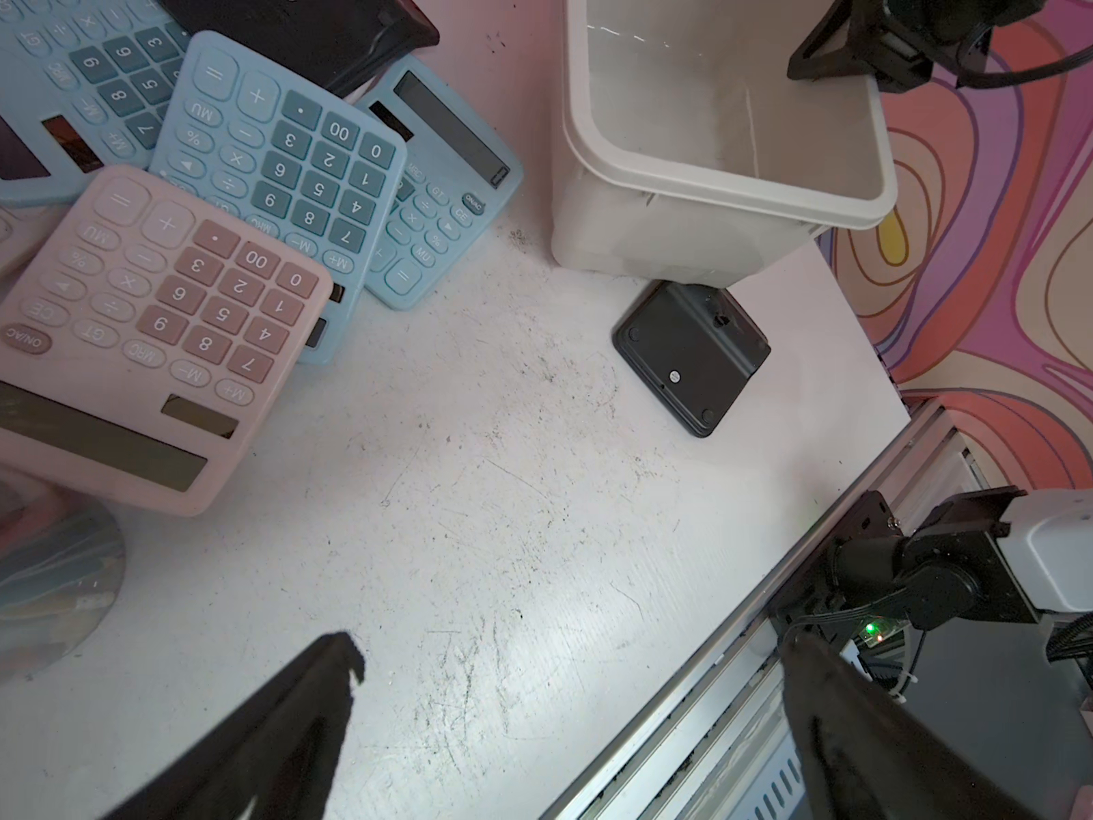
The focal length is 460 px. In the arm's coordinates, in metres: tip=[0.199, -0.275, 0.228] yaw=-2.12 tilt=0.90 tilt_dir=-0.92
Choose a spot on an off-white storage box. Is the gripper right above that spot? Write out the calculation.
Off-white storage box: at (710, 214)
Going straight down, the gripper lands at: (415, 608)
Offset right in the picture ≈ 0.147 m
Offset up in the picture ≈ 0.228 m
Picture right, in the arm's axes = (cos(yaw), sin(yaw)) = (cos(-2.12), sin(-2.12)) = (-0.522, -0.853)
Picture up, in the arm's axes = (-sin(yaw), cos(yaw)) = (0.853, -0.522)
Move = offset right * picture right + offset up * picture up = 0.147 * (-0.522, -0.853) + 0.228 * (0.853, -0.522) = (0.118, -0.244) m
Target = tip + move = (0.199, -0.275) + (0.118, -0.244) = (0.317, -0.519) m
Distance to move = sqrt(0.118^2 + (-0.244)^2) = 0.271 m
Lined up (within 0.02 m)? 0.271 >= 0.02, so no
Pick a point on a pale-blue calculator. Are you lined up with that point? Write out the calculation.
Pale-blue calculator: at (268, 146)
Going straight down, the gripper lands at: (415, 608)
Offset right in the picture ≈ -0.114 m
Offset up in the picture ≈ 0.234 m
Picture right, in the arm's axes = (cos(yaw), sin(yaw)) = (cos(-2.12), sin(-2.12)) = (-0.522, -0.853)
Picture up, in the arm's axes = (-sin(yaw), cos(yaw)) = (0.853, -0.522)
Move = offset right * picture right + offset up * picture up = -0.114 * (-0.522, -0.853) + 0.234 * (0.853, -0.522) = (0.259, -0.025) m
Target = tip + move = (0.199, -0.275) + (0.259, -0.025) = (0.458, -0.300) m
Distance to move = sqrt(0.259^2 + (-0.025)^2) = 0.260 m
Lined up (within 0.02 m)? 0.260 >= 0.02, so no
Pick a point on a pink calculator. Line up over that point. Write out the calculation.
Pink calculator: at (113, 385)
Going straight down, the gripper lands at: (415, 608)
Offset right in the picture ≈ -0.157 m
Offset up in the picture ≈ 0.098 m
Picture right, in the arm's axes = (cos(yaw), sin(yaw)) = (cos(-2.12), sin(-2.12)) = (-0.522, -0.853)
Picture up, in the arm's axes = (-sin(yaw), cos(yaw)) = (0.853, -0.522)
Move = offset right * picture right + offset up * picture up = -0.157 * (-0.522, -0.853) + 0.098 * (0.853, -0.522) = (0.166, 0.083) m
Target = tip + move = (0.199, -0.275) + (0.166, 0.083) = (0.365, -0.192) m
Distance to move = sqrt(0.166^2 + 0.083^2) = 0.186 m
Lined up to begin with (within 0.02 m)? 0.186 >= 0.02, so no
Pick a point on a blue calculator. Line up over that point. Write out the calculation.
Blue calculator: at (464, 172)
Going straight down, the gripper lands at: (415, 608)
Offset right in the picture ≈ 0.000 m
Offset up in the picture ≈ 0.284 m
Picture right, in the arm's axes = (cos(yaw), sin(yaw)) = (cos(-2.12), sin(-2.12)) = (-0.522, -0.853)
Picture up, in the arm's axes = (-sin(yaw), cos(yaw)) = (0.853, -0.522)
Move = offset right * picture right + offset up * picture up = 0.000 * (-0.522, -0.853) + 0.284 * (0.853, -0.522) = (0.242, -0.148) m
Target = tip + move = (0.199, -0.275) + (0.242, -0.148) = (0.441, -0.423) m
Distance to move = sqrt(0.242^2 + (-0.148)^2) = 0.284 m
Lined up to begin with (within 0.02 m)? 0.284 >= 0.02, so no
